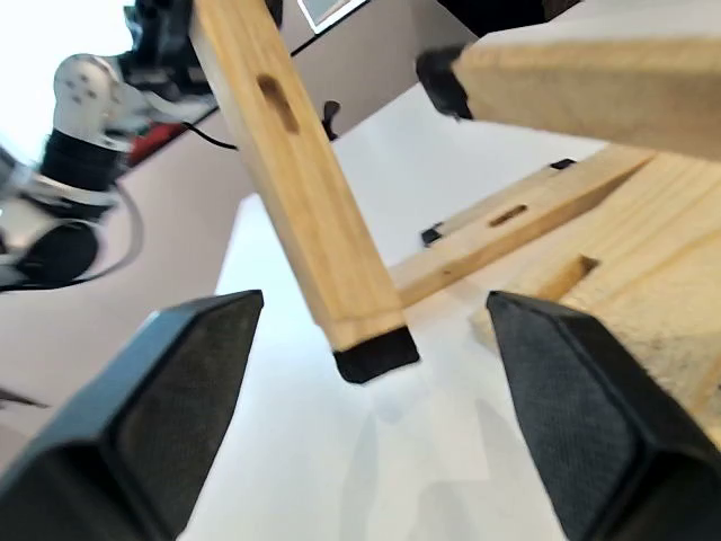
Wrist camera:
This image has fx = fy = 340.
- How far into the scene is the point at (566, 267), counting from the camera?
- Maybe 7.9 inches.
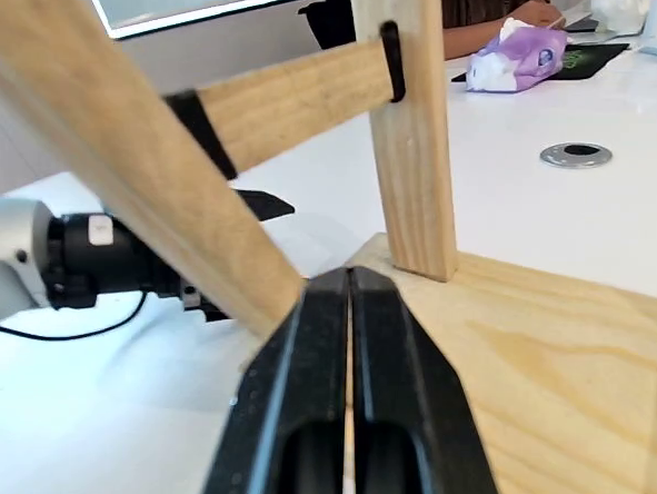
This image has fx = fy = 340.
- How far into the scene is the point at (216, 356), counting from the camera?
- Maybe 8.6 inches.
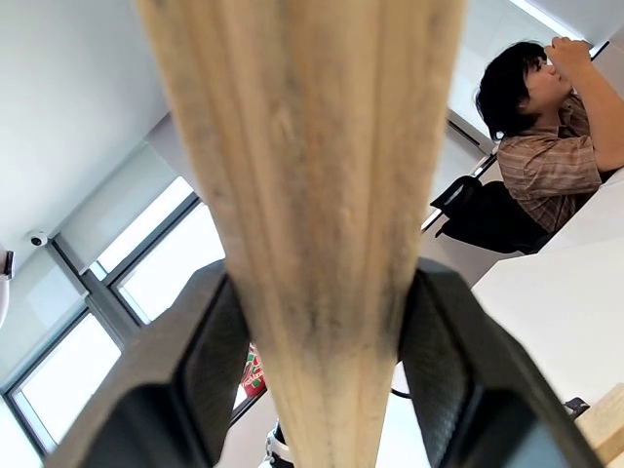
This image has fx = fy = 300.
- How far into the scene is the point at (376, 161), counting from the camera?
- Maybe 2.2 inches.
